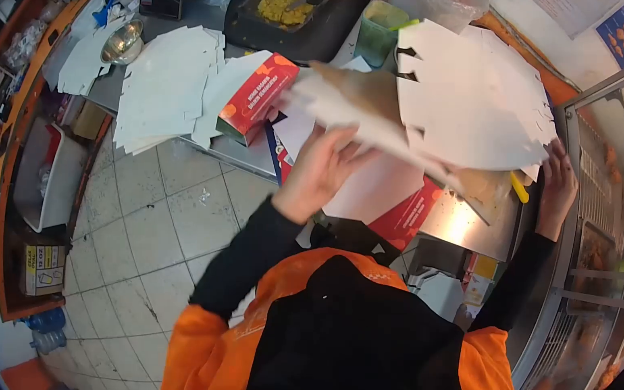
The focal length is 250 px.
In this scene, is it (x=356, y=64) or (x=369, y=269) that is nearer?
(x=369, y=269)

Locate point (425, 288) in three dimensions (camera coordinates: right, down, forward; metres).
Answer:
(0.531, 0.449, 1.026)

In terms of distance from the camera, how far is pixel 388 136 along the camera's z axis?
12.85 inches

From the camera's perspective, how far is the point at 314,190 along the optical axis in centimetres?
27.6

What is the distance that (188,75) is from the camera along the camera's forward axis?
522mm

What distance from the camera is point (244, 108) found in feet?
1.338

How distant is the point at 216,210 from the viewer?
1.324 m

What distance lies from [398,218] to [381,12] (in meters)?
0.483

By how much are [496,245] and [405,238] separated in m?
0.282

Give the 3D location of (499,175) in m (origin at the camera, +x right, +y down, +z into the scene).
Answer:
(0.468, -0.042, 0.488)

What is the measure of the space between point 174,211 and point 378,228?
1219mm

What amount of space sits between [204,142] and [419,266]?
1.143 metres

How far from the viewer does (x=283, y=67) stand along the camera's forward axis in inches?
16.70

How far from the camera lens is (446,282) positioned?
102.0 cm

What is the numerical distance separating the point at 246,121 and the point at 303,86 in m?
0.119

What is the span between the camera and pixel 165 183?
1.309 metres

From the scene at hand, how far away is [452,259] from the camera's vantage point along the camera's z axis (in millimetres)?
1184

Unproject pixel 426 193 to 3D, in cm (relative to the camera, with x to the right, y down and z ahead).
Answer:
(25.6, -0.1, 51.7)

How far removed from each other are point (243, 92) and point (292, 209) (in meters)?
0.252
